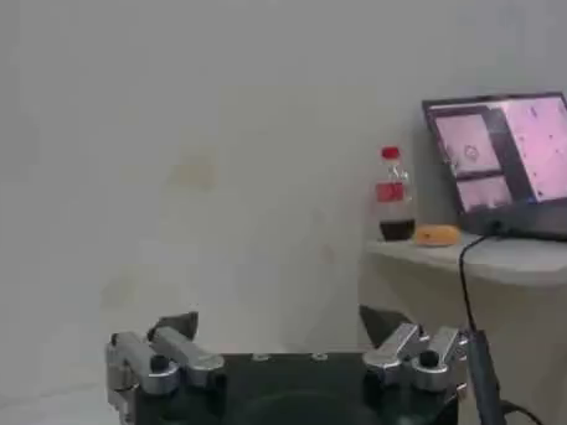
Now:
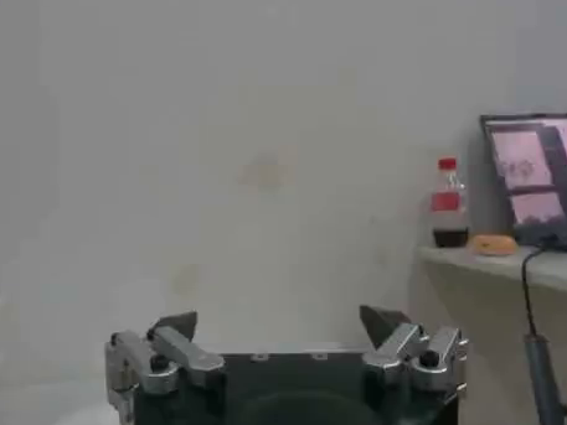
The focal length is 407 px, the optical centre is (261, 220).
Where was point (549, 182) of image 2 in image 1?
[495, 166]
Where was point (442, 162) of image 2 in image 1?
[384, 152]
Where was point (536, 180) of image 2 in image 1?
[482, 164]
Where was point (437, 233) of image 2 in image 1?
[384, 226]
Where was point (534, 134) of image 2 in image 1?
[478, 117]
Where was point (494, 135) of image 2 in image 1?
[437, 120]
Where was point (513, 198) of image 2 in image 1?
[459, 185]
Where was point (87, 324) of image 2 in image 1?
[9, 348]
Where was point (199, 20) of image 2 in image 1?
[112, 13]
